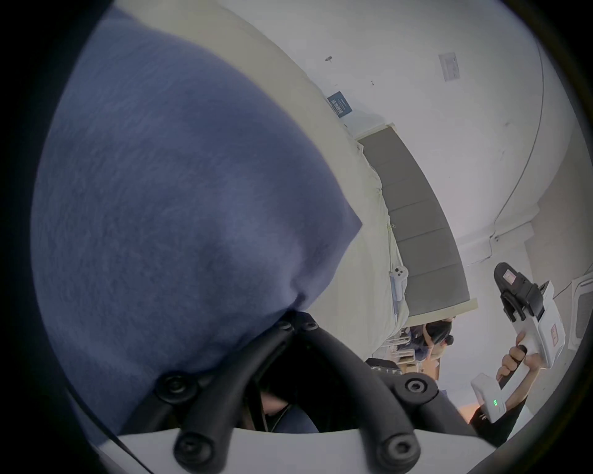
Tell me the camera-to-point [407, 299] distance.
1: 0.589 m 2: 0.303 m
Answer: 1
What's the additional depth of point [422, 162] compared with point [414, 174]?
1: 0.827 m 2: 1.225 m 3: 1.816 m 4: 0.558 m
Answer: 4
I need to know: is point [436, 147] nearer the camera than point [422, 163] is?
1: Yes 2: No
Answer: 1
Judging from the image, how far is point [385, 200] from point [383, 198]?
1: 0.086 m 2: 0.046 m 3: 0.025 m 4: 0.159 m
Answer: 2
